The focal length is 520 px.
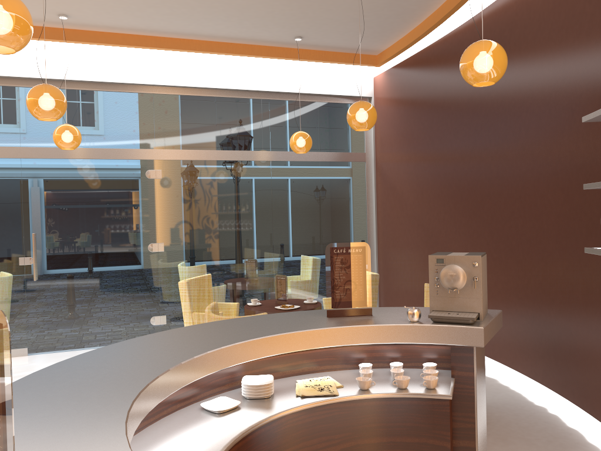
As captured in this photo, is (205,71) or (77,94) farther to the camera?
(205,71)

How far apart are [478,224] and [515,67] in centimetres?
168

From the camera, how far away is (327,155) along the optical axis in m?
7.94

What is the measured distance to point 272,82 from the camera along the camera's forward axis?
756 cm

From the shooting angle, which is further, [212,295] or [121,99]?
[121,99]

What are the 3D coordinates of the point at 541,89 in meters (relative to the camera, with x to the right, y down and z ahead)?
(2.11, -1.19, 4.55)

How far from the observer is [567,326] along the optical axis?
4.26 m

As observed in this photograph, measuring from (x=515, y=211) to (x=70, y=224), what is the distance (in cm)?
535

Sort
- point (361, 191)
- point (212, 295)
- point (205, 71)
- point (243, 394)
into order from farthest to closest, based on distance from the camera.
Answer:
point (361, 191) → point (205, 71) → point (212, 295) → point (243, 394)

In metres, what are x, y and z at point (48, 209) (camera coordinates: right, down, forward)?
(-3.23, -0.21, 6.67)

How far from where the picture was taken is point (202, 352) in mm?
2222

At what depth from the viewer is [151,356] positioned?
2.17 m

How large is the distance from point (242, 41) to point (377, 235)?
3.49m

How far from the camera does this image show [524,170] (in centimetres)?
485

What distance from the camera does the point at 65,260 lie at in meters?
6.74

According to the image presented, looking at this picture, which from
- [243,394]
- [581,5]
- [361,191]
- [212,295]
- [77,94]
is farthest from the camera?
[361,191]

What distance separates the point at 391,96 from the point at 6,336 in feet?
23.7

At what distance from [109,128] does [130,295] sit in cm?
225

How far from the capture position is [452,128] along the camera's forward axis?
617 centimetres

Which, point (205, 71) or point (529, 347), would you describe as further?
point (205, 71)

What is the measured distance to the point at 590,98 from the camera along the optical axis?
3834 mm

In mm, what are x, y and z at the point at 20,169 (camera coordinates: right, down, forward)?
(-3526, -707, 6563)

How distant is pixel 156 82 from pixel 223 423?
5.82 m
